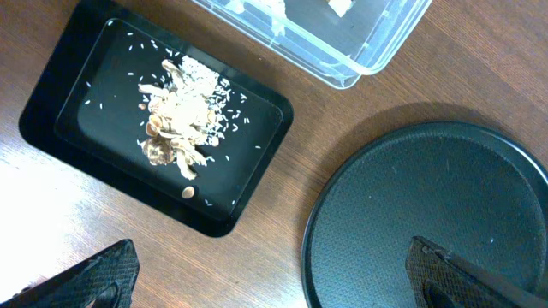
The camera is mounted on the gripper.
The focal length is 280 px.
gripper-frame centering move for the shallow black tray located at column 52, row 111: left: 277 millimeters, down: 29 millimeters
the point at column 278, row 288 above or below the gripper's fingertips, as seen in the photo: below
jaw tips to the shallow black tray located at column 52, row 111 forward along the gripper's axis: 260 millimeters
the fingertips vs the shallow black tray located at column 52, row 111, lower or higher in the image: lower
